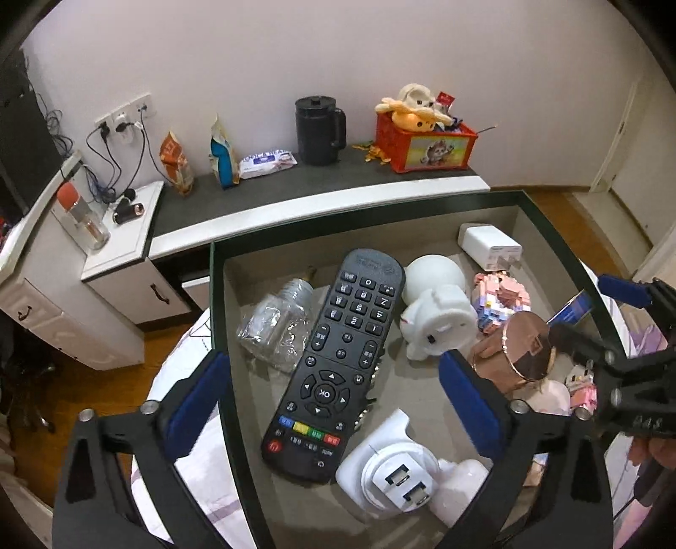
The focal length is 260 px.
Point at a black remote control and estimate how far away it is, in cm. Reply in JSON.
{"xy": [308, 433], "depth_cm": 12.3}
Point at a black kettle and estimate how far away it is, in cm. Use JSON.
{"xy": [320, 120], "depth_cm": 67.9}
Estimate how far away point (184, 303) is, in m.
0.831
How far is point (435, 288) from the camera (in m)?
0.141
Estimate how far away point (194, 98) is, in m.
0.599
